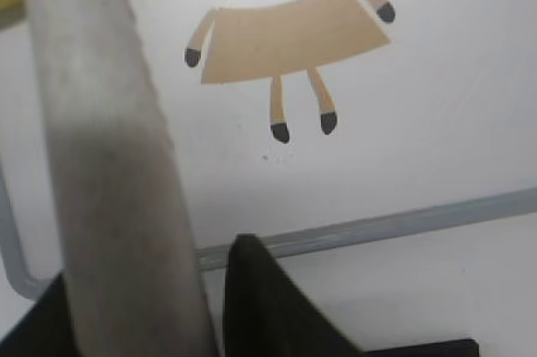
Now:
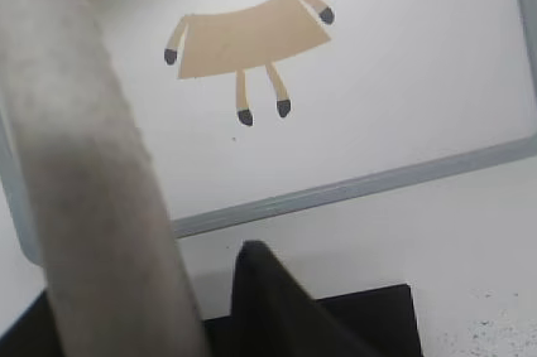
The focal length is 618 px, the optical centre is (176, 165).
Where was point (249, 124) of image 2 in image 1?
[285, 141]
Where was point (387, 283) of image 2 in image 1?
[448, 337]
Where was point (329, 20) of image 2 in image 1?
[388, 19]
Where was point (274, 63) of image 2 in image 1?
[319, 68]
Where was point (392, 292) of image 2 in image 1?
[453, 346]
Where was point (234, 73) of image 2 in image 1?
[269, 79]
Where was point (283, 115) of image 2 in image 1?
[327, 131]
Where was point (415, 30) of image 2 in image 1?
[494, 33]
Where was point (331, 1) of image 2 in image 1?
out of view
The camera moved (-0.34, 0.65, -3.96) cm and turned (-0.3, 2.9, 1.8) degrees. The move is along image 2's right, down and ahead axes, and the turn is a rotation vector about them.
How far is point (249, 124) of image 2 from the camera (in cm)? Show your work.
Match in image 1: (285, 141)
Lens distortion: small
Without the rotation = (285, 141) rotated by (0.3, -2.9, -1.8) degrees = (252, 135)
Disparity in y = 135 - 124 = 11 px
Pixels from centre = 135 - 165 = -30 px
Depth = (focal length * move down - pixels from centre * move ahead) / disparity = (618 * 0.65 - (-30) * (-3.96)) / 11 = (401.7 - 118.8) / 11 = 282.9 / 11 = 25.7 cm
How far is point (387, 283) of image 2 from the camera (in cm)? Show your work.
Match in image 1: (448, 337)
Lens distortion: small
Without the rotation = (448, 337) rotated by (0.3, -2.9, -1.8) degrees = (416, 322)
Disparity in y = 322 - 283 = 39 px
Pixels from centre = 322 - 165 = 157 px
Depth = (focal length * move down - pixels from centre * move ahead) / disparity = (618 * 0.65 - 157 * (-3.96)) / 39 = (401.7 - (-621.72)) / 39 = 1023.42 / 39 = 26.2 cm
